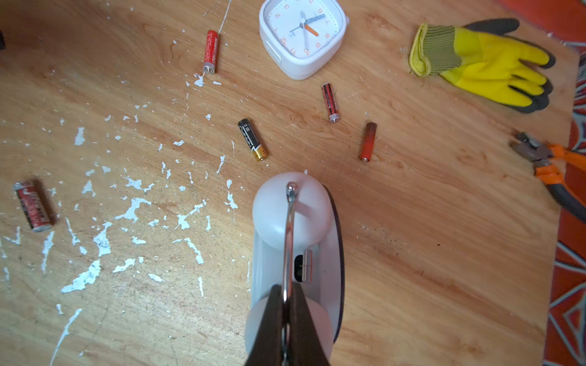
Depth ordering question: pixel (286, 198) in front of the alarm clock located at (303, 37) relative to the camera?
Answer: Yes
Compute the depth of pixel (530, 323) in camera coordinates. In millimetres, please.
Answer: Around 275mm
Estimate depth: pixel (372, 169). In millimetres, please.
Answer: Around 273mm
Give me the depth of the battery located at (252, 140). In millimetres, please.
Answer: Around 239mm
